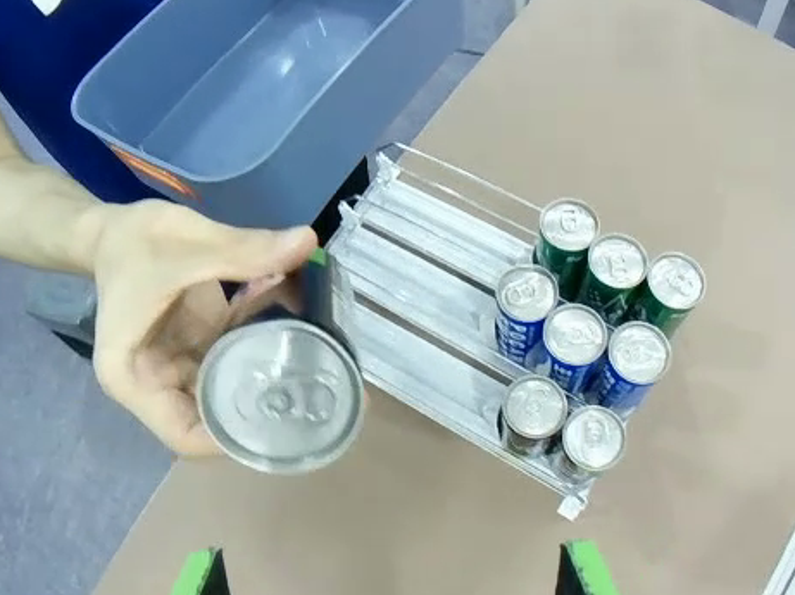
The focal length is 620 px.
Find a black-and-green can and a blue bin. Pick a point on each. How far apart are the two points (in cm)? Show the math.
Black-and-green can: pixel (566, 225), depth ≈ 51.4 cm
Blue bin: pixel (247, 95), depth ≈ 48.5 cm
Offset in the image plane ≈ 29.4 cm
Depth offset = 51.4 - 48.5 = 2.9 cm
Total distance = sqrt(offset in the image plane^2 + depth offset^2) = sqrt(29.4^2 + 2.9^2) = 29.5 cm
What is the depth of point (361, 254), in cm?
68.4
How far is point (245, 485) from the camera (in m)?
0.63
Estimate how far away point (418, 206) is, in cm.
69.3
